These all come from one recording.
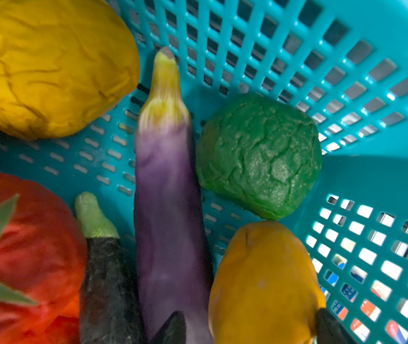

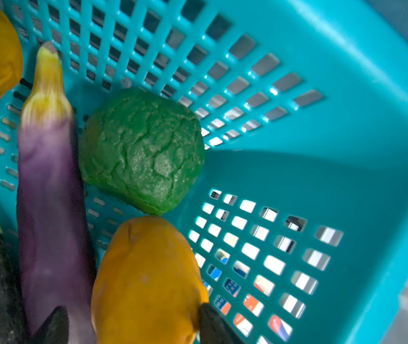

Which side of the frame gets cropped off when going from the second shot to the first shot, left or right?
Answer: Right
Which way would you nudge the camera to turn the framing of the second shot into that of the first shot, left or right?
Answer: Left
